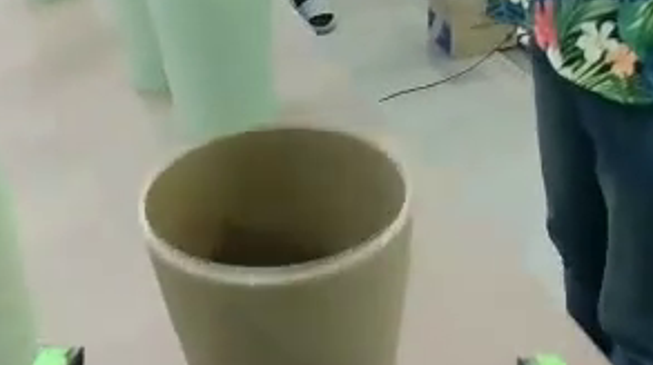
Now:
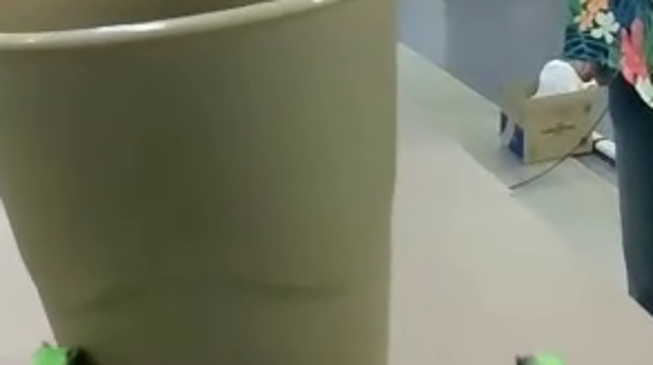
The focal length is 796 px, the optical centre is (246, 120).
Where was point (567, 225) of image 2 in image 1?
[492, 118]
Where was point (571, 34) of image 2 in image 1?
out of view
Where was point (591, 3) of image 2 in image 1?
out of view
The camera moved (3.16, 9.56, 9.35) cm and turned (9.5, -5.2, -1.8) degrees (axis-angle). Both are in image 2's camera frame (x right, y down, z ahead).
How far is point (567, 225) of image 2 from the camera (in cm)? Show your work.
In image 1: (492, 118)
Lens distortion: too large to triangulate
Estimated depth ≈ 207.7 cm
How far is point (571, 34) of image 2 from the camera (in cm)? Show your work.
In image 1: out of view, so can't triangulate
Estimated depth ≈ 73.5 cm
